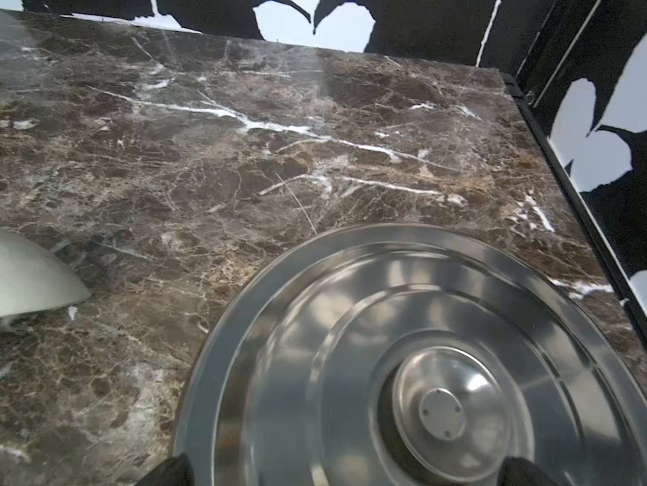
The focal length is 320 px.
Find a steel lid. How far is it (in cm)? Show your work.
Location: (397, 361)
Opposite edges: (183, 394), (641, 394)
Apparent size = 641 - 183 = 458 px
True size ~ 26.3 cm
Depth = focal length * true size / apparent size = 320 * 26.3 / 458 = 18.4 cm
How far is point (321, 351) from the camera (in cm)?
17.5
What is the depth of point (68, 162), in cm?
23.4
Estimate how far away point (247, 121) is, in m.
0.282
